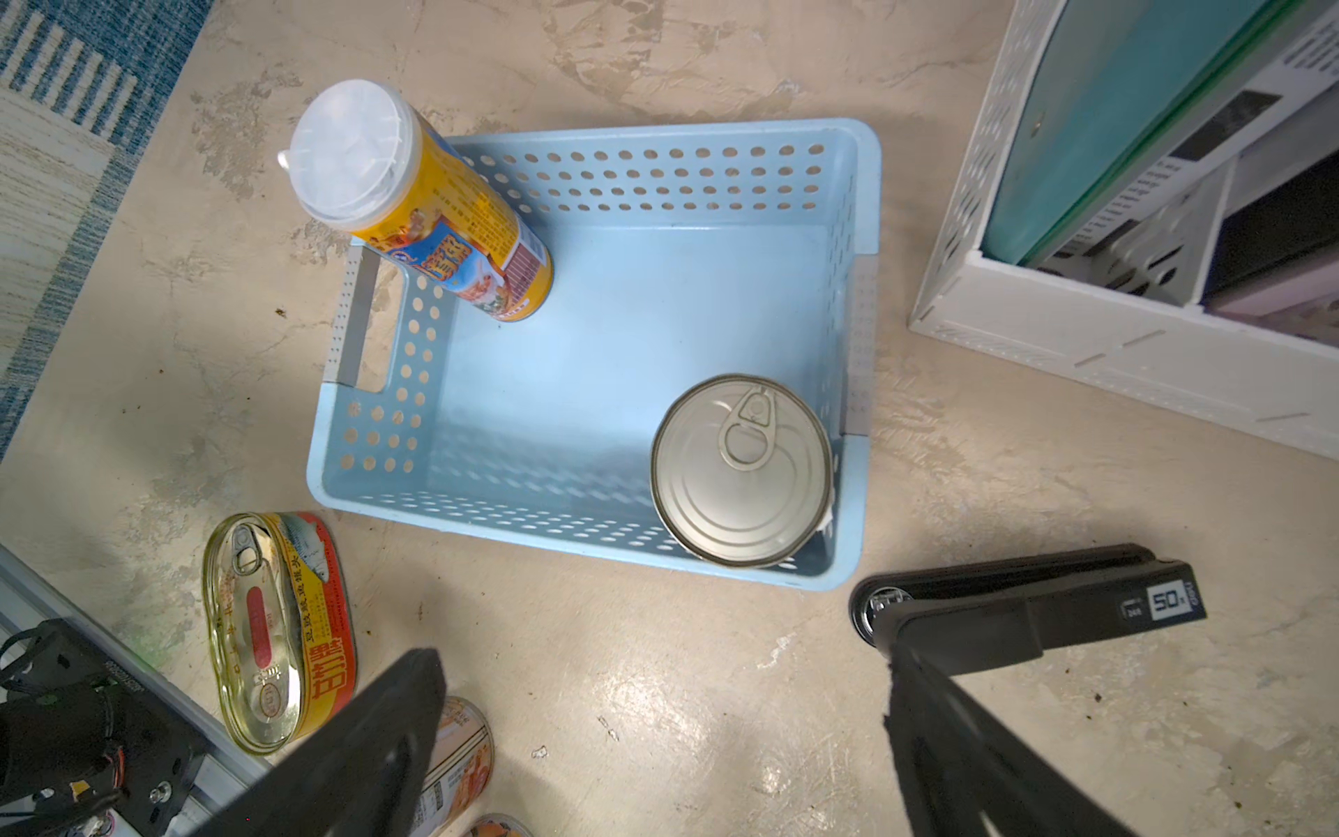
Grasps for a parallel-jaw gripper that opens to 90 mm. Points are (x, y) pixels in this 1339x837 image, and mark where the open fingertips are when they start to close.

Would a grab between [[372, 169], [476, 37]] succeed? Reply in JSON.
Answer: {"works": false, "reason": "finger_hits_object"}

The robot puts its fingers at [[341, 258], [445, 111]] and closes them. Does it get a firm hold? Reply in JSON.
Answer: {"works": true}

